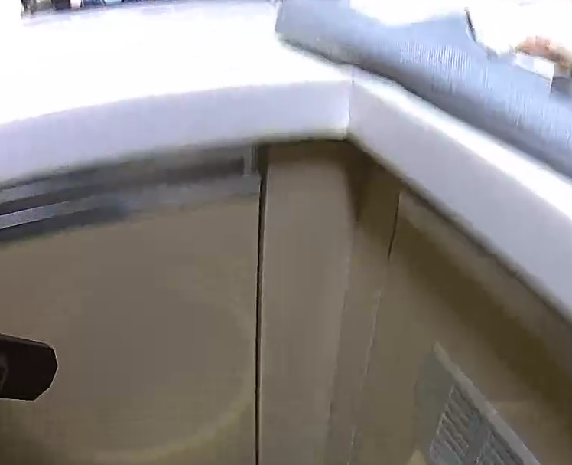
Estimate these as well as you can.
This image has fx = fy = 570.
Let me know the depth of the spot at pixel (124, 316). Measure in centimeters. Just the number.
36.0
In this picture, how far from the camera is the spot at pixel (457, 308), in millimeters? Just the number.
299
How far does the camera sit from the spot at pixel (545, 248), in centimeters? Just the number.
20.8
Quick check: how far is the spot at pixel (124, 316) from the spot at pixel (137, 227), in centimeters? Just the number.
6.4
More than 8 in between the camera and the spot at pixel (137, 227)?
Yes.
